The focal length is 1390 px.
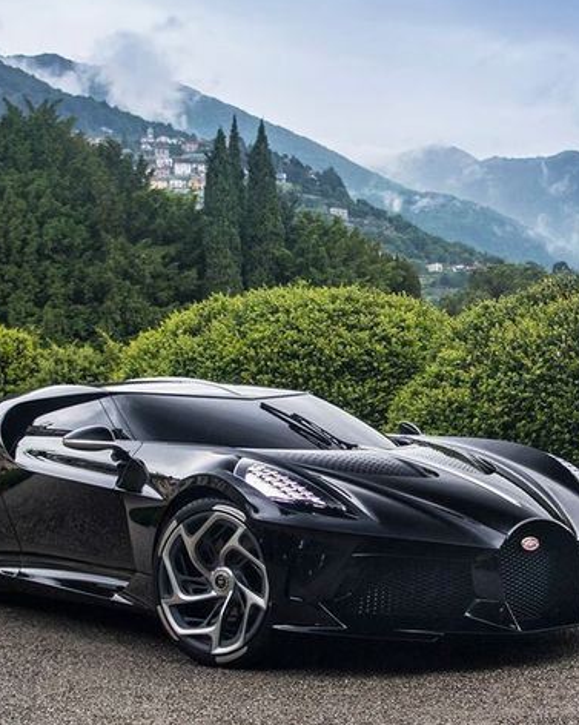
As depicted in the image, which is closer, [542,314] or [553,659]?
[553,659]

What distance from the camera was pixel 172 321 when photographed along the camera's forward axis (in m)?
13.8

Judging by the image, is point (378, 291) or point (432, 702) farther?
point (378, 291)

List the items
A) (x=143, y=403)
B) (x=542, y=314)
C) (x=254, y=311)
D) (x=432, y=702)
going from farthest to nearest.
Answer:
(x=254, y=311) > (x=542, y=314) > (x=143, y=403) > (x=432, y=702)

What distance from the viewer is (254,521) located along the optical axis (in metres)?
5.83

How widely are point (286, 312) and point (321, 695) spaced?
745cm

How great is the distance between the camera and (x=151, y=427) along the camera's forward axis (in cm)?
670

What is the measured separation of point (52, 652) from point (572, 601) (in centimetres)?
234

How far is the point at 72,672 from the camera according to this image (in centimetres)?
594

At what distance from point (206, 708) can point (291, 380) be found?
7114 mm

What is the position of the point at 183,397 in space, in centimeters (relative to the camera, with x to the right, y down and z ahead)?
(-53, 17, 697)

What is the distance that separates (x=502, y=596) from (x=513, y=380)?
14.7 ft

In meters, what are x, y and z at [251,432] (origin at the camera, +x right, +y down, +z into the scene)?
(-0.18, 0.33, 6.63)

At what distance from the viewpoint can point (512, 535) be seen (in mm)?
5903

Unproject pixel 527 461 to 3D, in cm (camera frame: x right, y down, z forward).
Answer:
(121, 50, 713)

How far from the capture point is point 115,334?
79142mm

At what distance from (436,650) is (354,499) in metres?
0.98

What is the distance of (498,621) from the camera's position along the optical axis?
19.1 ft

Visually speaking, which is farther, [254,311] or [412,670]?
[254,311]

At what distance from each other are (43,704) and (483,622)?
5.96ft

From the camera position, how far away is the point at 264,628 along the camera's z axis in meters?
5.80

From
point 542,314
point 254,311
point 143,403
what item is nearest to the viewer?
point 143,403

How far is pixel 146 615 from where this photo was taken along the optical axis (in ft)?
21.1
